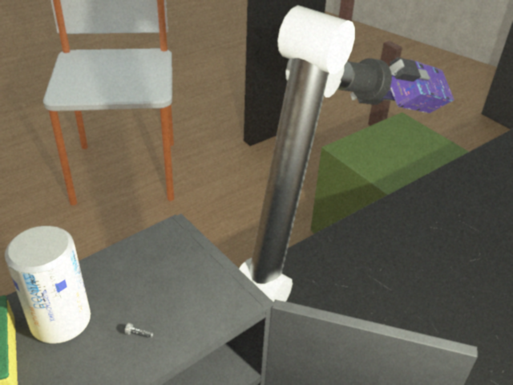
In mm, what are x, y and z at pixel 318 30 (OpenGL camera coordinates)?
(77, 199, -698)

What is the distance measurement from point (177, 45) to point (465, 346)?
117.23 inches

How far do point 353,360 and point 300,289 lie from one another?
1.285 feet

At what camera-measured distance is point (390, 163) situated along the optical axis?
6.068ft

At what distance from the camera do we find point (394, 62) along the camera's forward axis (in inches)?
41.35

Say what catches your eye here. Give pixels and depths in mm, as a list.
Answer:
- bolt (131, 330): 634 mm
- can (49, 283): 563 mm

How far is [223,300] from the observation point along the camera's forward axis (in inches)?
26.81

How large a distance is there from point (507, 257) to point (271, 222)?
1.984 feet

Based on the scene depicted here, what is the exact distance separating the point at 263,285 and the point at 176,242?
0.203m

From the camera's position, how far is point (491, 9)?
123.68 inches

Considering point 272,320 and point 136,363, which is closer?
point 136,363

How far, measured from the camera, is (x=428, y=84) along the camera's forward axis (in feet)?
3.718

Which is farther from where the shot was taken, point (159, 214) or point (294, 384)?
point (159, 214)

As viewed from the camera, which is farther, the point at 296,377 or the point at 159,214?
the point at 159,214

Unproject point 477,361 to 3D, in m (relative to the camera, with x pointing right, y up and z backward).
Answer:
(0.381, -0.291, -0.977)

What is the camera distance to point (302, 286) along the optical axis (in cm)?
109.1

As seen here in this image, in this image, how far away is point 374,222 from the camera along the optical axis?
4.069 feet

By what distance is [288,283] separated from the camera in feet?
3.023
